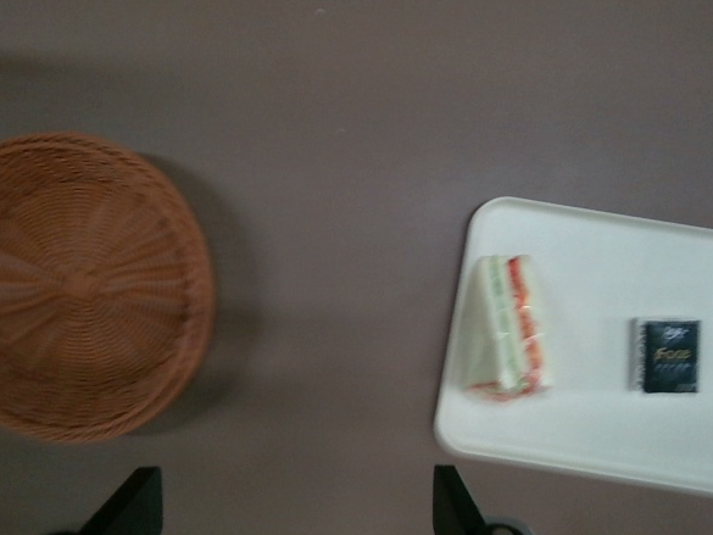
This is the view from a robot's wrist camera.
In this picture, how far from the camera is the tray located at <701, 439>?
approx. 47 centimetres
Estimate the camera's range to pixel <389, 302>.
approx. 48 centimetres
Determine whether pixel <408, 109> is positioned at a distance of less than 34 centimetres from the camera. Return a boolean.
false
